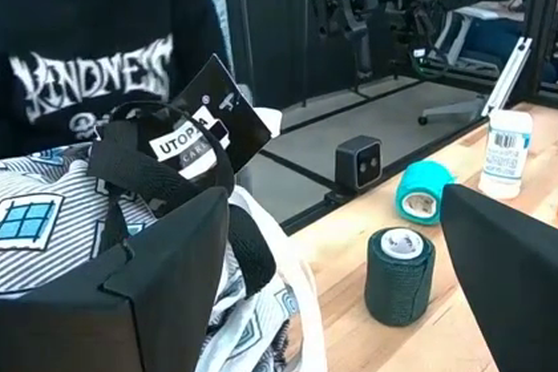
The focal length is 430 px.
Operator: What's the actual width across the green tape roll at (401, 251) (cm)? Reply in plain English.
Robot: The width across the green tape roll at (401, 251) works out to 4.2 cm.
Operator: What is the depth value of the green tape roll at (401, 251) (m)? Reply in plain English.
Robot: From the lens, the green tape roll at (401, 251) is about 0.289 m away.
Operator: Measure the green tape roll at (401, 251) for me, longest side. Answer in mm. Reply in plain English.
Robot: The longest side of the green tape roll at (401, 251) is approximately 66 mm.
